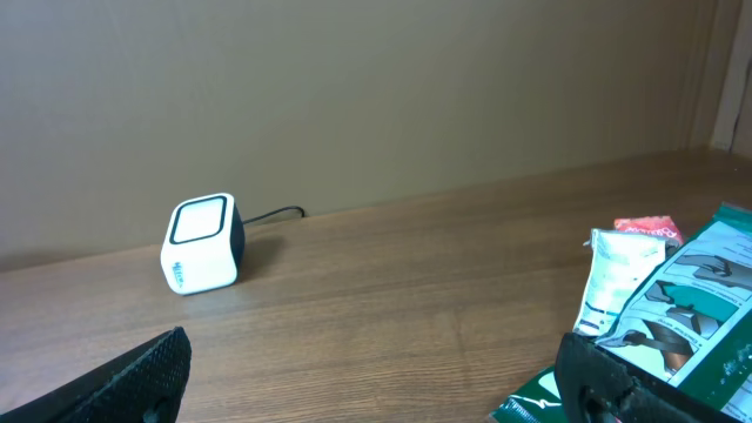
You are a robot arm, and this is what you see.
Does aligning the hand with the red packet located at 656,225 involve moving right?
Yes.
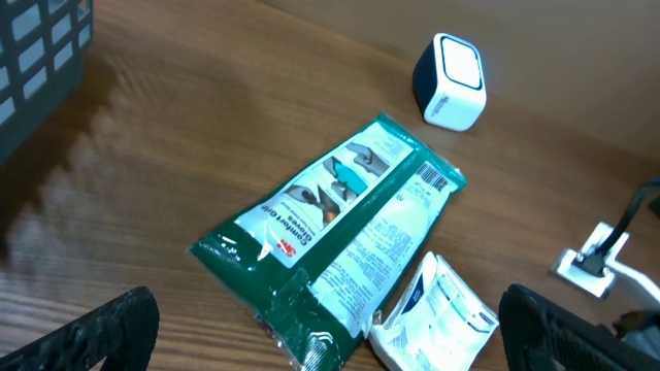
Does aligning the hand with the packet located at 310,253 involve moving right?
No.
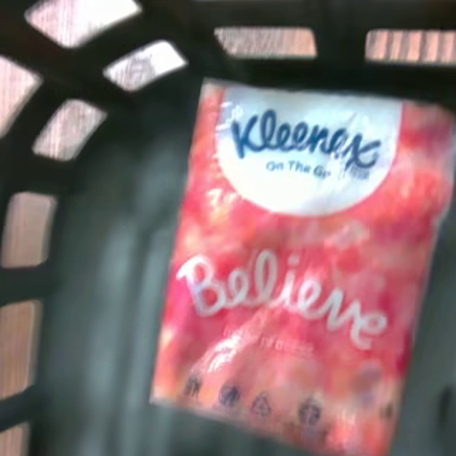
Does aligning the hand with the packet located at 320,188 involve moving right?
Yes.
